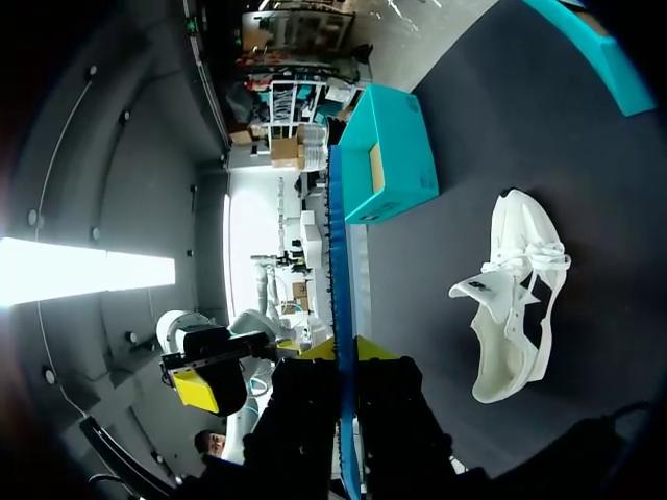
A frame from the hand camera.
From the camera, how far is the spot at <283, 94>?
254.0 centimeters.

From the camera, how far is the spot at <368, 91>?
43.4 centimeters.

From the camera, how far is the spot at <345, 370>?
7.9 centimeters.

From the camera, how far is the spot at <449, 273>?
43.3 centimeters.

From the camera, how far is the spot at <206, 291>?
408.1 centimeters.

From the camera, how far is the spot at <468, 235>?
37.3 centimeters.

